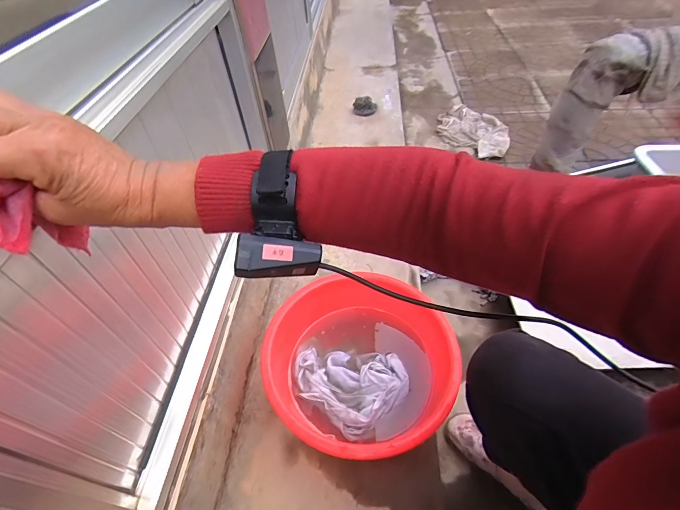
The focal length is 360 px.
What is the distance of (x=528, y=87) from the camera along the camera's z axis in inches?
70.86

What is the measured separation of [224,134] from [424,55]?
1.865m

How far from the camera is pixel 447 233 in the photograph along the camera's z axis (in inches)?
10.78

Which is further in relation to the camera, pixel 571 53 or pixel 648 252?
pixel 571 53

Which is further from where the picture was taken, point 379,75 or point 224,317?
point 379,75

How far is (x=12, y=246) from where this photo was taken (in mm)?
245

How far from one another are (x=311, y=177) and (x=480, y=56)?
91.93 inches

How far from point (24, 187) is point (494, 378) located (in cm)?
48.2

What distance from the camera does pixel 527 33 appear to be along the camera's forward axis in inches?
89.00

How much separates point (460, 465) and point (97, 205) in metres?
0.812

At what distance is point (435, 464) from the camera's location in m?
0.627

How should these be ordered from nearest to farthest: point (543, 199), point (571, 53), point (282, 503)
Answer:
1. point (543, 199)
2. point (282, 503)
3. point (571, 53)

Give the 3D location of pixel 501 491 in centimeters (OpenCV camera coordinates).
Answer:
(32.2, 47.1, 71.4)

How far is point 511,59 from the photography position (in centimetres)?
212.9

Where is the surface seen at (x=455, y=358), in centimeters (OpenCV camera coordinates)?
(20.6, 18.5, 64.1)

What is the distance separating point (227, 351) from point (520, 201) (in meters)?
0.586

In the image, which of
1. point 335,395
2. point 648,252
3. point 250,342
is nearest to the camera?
point 648,252

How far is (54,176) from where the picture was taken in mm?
240

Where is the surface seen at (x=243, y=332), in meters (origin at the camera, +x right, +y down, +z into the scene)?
(-0.197, 0.158, 0.731)

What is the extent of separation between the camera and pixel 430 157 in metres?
0.281

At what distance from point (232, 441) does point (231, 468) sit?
44 millimetres

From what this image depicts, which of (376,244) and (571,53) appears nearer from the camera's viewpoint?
(376,244)

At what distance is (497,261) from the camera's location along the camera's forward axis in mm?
251
